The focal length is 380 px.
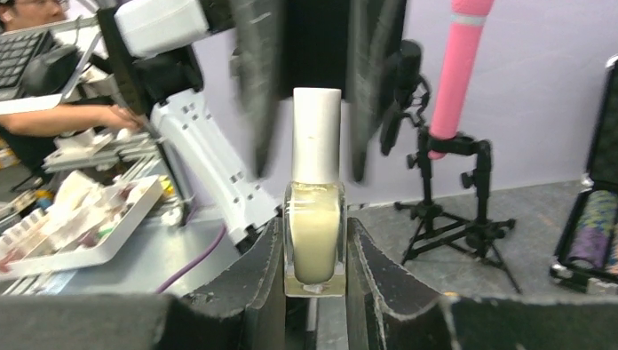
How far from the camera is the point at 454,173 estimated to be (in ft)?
2.42

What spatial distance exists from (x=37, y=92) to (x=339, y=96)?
62.6 cm

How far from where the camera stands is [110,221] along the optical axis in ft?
2.67

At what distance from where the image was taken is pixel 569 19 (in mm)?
622

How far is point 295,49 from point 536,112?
2.244 ft

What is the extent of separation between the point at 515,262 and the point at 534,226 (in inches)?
3.85

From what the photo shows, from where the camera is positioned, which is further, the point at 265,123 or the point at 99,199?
the point at 99,199

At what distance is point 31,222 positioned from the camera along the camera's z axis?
2.724 ft

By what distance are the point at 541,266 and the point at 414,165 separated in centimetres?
22.5

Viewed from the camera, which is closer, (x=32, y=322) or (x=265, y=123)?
(x=32, y=322)

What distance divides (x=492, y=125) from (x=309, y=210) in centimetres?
70.9

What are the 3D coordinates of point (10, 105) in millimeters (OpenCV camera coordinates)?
(-450, -105, 592)

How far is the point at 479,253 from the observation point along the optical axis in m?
0.54

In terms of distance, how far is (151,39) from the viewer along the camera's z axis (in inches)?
15.79

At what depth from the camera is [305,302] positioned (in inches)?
21.15

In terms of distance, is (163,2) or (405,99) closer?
(163,2)

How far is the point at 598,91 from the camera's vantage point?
0.68 metres

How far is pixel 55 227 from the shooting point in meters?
0.75

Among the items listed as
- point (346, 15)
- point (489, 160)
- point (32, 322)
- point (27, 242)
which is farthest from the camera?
point (27, 242)

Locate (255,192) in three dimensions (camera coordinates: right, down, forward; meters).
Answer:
(-0.065, 0.021, 0.472)

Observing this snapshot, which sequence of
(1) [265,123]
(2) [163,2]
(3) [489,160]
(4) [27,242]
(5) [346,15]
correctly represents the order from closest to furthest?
(1) [265,123] → (5) [346,15] → (2) [163,2] → (3) [489,160] → (4) [27,242]

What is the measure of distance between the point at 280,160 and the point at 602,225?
55.4cm

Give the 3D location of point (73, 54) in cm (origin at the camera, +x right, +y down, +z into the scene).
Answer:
(-36.2, -18.5, 60.1)
